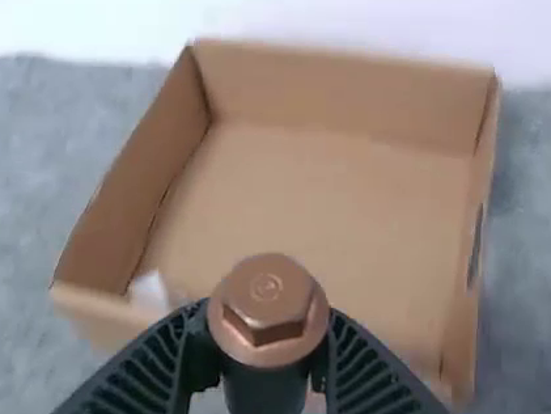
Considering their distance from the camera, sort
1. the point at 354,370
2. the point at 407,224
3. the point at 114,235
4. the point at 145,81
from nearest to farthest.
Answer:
the point at 354,370 < the point at 114,235 < the point at 407,224 < the point at 145,81

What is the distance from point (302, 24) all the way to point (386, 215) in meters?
0.153

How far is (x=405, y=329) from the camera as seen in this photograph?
314 millimetres

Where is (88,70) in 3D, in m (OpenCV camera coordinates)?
(-0.147, -0.107, 0.471)

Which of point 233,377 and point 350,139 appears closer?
point 233,377

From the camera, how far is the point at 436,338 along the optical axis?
30.9 centimetres

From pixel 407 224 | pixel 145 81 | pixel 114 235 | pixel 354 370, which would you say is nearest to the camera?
pixel 354 370

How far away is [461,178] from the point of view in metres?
0.370

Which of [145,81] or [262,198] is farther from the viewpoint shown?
[145,81]

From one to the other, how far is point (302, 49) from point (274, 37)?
0.260 ft

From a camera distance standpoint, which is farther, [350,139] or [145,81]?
[145,81]

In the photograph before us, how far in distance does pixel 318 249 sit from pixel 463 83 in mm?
128

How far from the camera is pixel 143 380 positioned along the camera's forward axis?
0.332ft

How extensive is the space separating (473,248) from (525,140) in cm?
12.1

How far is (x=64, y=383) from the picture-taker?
1.042ft

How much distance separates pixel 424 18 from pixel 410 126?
0.253 ft

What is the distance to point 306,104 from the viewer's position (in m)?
0.387

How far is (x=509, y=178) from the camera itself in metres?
0.367

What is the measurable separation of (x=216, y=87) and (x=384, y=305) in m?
0.182

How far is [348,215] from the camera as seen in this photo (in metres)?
0.362

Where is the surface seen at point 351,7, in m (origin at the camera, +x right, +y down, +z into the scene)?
(0.051, -0.134, 0.398)

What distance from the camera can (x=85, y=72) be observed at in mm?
469

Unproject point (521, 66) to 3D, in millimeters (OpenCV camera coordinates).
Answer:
(171, -98, 406)
